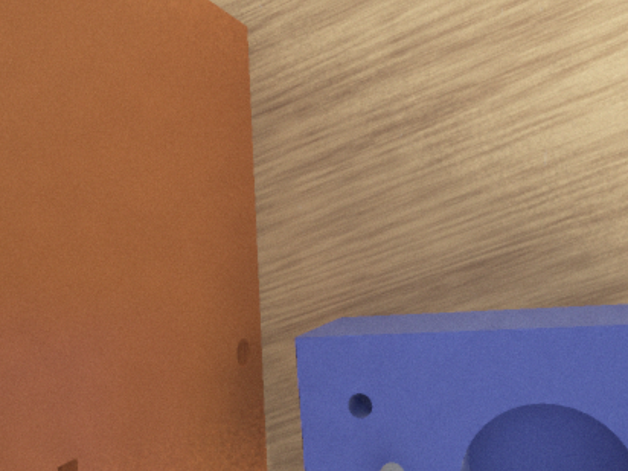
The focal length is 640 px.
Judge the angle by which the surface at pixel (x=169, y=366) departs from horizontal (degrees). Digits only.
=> 90
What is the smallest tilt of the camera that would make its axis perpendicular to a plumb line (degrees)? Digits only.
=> 70
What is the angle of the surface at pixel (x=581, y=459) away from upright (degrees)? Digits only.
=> 90
